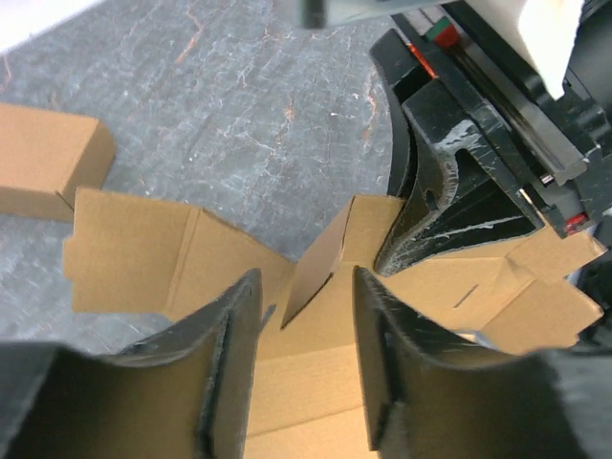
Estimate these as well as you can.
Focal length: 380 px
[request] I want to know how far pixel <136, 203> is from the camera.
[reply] 16.6 centimeters
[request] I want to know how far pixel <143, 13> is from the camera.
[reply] 53.0 centimeters
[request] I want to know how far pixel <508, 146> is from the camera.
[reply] 10.2 centimeters
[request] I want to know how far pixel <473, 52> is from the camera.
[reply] 10.1 centimeters
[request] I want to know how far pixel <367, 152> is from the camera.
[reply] 45.3 centimeters
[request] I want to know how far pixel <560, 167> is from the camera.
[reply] 9.1 centimeters
